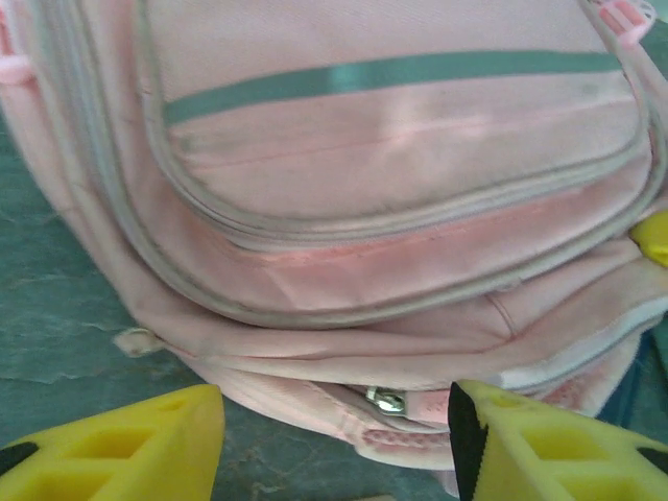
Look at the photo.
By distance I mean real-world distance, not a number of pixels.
Q: Pixel (258, 47) from pixel (514, 135), distance? Tell me briefly.
A: 0.114 m
Q: As seen in the photo, which lies farther from the camera: pixel (390, 375) or pixel (300, 445)? Answer in a sentence.
A: Pixel (300, 445) is further.
Q: What's the camera's distance to pixel (103, 95)? Tell me briefly.
A: 0.158 m from the camera.
Q: Is it pixel (514, 135) or pixel (340, 185) that's closer to the camera? Tell me briefly.
A: Should be pixel (340, 185).
Q: Where along the depth axis is pixel (440, 454), counting from the camera? Answer in a sentence.
A: The camera is 0.172 m from pixel (440, 454).
